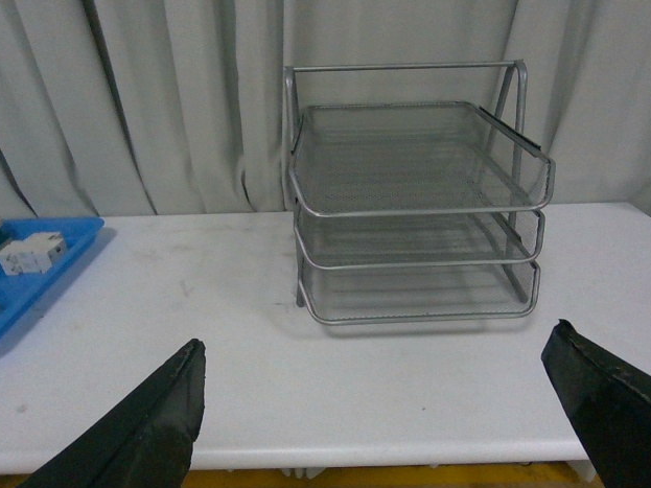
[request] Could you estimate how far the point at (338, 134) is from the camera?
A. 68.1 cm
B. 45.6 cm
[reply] A. 68.1 cm
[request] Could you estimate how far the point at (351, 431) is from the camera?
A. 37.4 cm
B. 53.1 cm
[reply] A. 37.4 cm
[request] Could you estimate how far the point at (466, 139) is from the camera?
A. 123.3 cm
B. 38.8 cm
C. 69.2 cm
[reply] C. 69.2 cm
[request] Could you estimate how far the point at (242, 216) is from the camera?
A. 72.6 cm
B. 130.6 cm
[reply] A. 72.6 cm
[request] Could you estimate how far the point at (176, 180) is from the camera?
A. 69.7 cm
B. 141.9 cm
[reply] A. 69.7 cm
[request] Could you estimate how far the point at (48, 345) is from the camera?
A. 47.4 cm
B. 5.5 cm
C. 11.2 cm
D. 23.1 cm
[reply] A. 47.4 cm
